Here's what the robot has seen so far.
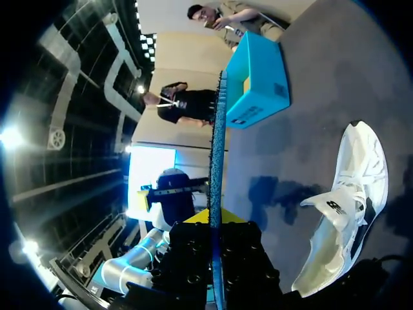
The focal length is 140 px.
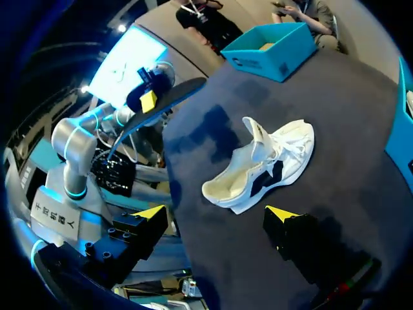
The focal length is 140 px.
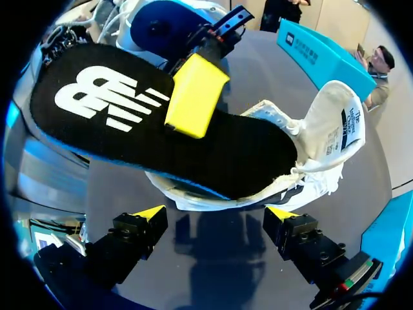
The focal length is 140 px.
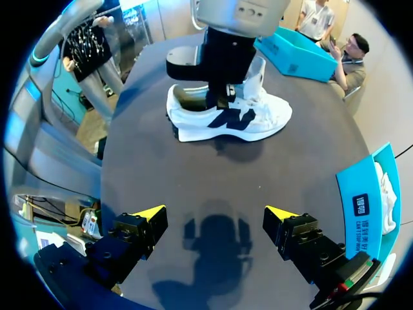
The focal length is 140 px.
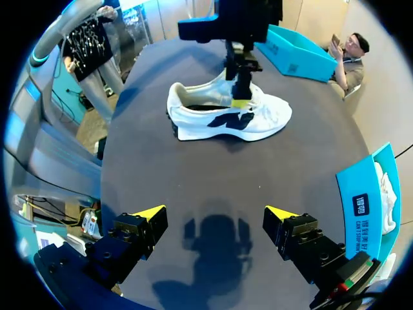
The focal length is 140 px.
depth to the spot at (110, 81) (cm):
86.9
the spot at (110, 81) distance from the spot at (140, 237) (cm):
151.2
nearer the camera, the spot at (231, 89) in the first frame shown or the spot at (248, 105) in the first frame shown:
spot at (248, 105) in the first frame shown
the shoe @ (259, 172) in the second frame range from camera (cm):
23.9
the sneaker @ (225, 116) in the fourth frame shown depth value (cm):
24.7
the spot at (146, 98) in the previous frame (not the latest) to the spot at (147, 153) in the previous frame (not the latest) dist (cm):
21.1
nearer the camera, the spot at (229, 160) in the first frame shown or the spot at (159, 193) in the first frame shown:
spot at (159, 193) in the first frame shown
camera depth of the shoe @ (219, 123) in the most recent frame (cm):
25.9
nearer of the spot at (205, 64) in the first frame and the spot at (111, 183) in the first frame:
spot at (205, 64) in the first frame
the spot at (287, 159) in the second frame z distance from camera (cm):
24.7
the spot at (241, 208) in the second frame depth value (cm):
31.4
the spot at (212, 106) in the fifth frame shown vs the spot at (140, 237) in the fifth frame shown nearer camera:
spot at (140, 237) in the fifth frame shown
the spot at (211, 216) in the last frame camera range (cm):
24.9
